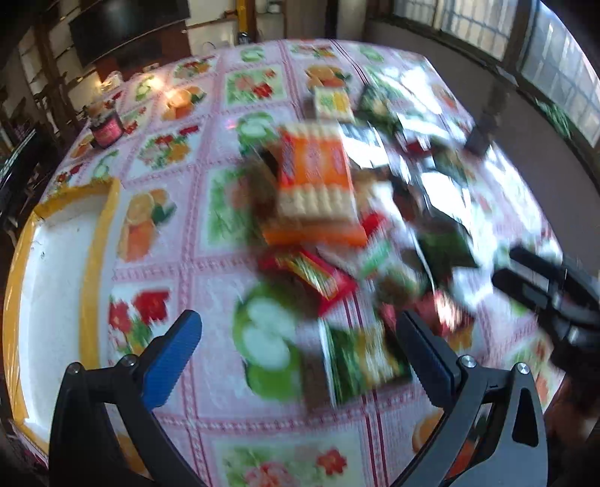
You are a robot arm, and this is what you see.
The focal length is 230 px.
Q: Could you estimate how far the point at x=332, y=251 is from the camera? In m, please. Return JSON.
A: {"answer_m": 0.166}
Q: Depth-wise, the point at x=260, y=229 or the point at x=282, y=309: which comes first? Return JSON.
A: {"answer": "point at x=282, y=309"}
Q: The point at x=375, y=387 closer than 0.081 metres to the lens? Return JSON.
A: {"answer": false}
Q: Work out how far the point at x=403, y=155 is from the camera's viewpoint. In m, please. Return JSON.
A: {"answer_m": 0.242}
Q: The point at x=406, y=135 — depth? In m, please. Return JSON.
A: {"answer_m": 0.266}
